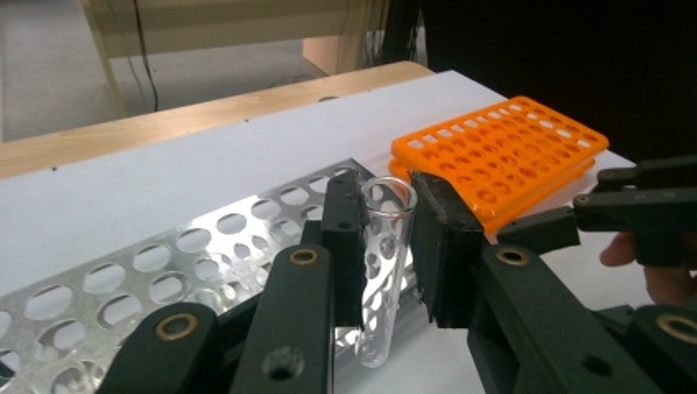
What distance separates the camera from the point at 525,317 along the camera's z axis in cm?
5.7

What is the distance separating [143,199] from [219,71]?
6.537 ft

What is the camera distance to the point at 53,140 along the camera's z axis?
0.40m

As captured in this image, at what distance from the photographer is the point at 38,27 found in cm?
231.9

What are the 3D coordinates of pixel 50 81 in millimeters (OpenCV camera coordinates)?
(-1532, -597, 1818)

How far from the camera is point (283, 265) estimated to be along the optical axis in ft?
0.23

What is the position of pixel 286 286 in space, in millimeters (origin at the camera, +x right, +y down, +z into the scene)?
(-11, 16, 65)

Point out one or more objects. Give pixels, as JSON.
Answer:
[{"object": "clear glass test tube", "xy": [383, 271]}]

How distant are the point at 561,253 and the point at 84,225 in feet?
1.39

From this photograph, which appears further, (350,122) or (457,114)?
(457,114)

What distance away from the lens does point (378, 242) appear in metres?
0.10

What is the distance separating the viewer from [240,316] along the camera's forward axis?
2.80 inches

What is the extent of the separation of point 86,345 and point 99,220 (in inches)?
7.11

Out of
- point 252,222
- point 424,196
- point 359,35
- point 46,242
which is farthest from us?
point 359,35

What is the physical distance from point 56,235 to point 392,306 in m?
0.30

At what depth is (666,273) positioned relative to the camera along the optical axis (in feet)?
0.60

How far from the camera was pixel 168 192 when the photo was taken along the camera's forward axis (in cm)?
33.5

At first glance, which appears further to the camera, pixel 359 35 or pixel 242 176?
pixel 359 35
